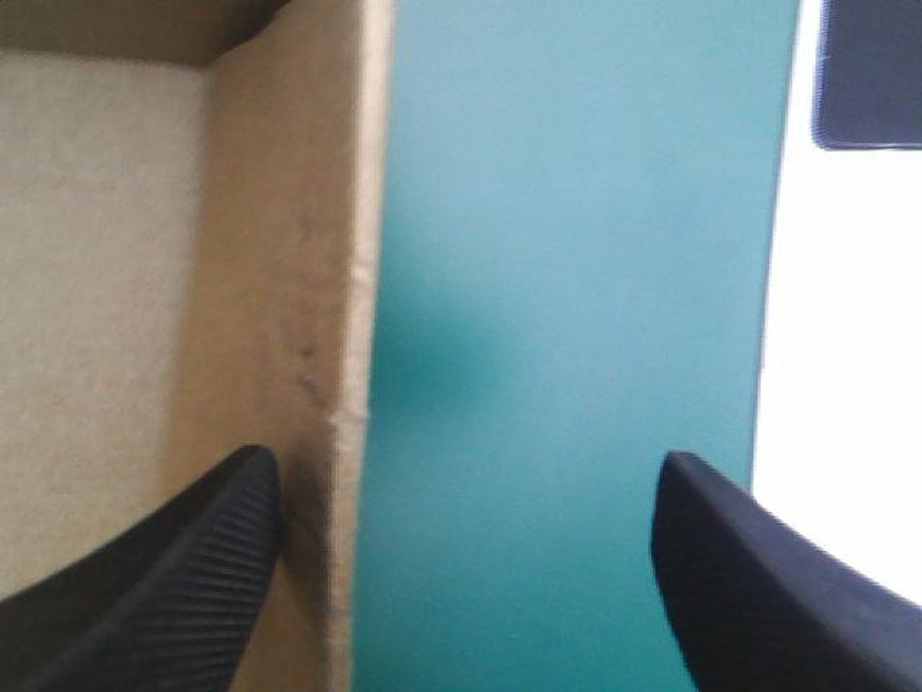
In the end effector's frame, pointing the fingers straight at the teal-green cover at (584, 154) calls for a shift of 1.5 inches to the right and 1.6 inches up.
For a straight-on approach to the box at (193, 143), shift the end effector 2.9 inches to the left and 1.9 inches up.
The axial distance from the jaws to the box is 3.8 inches.
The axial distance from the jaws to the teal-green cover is 4.8 inches.
